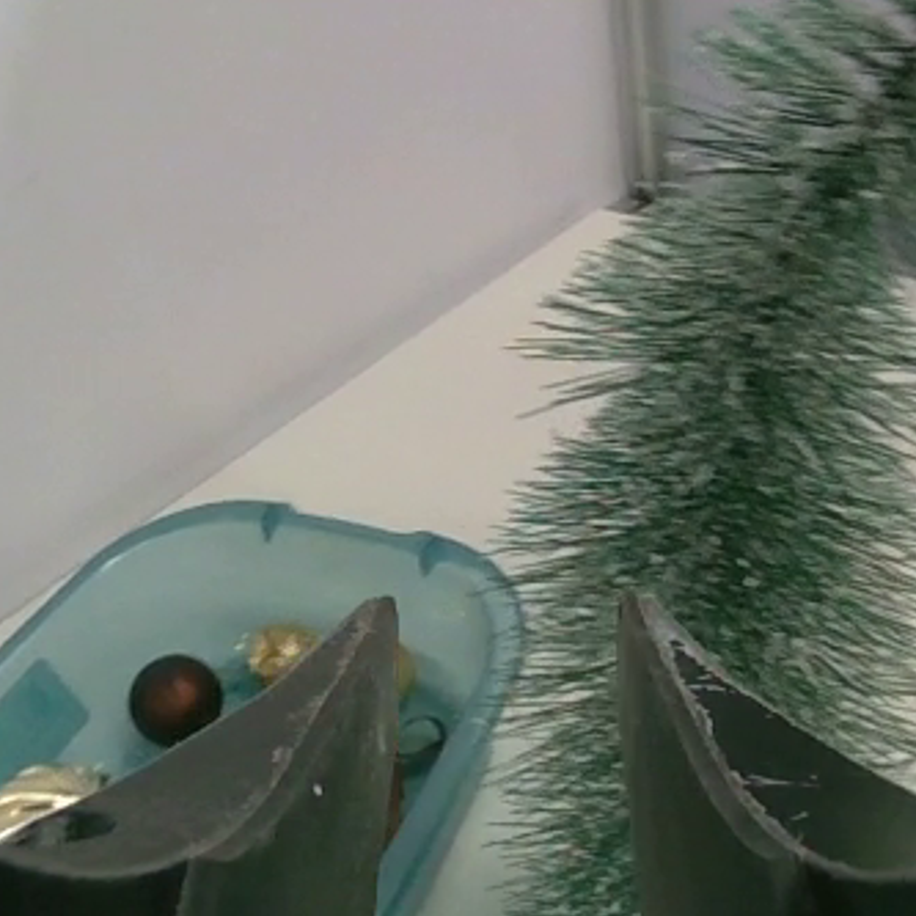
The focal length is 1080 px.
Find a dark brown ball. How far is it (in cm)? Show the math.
Location: (174, 691)
Endpoints: (132, 722), (213, 673)
Apparent span = √((213 − 132)² + (722 − 673)²) = 95 px
True span ≈ 4.6 cm
Distance = focal length × true span / apparent span = 1080 × 4.6 / 95 = 52.3 cm
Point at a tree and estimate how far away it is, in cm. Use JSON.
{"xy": [763, 378], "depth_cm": 23.3}
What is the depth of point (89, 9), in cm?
59.3
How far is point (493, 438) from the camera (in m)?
0.735
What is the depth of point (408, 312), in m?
0.850
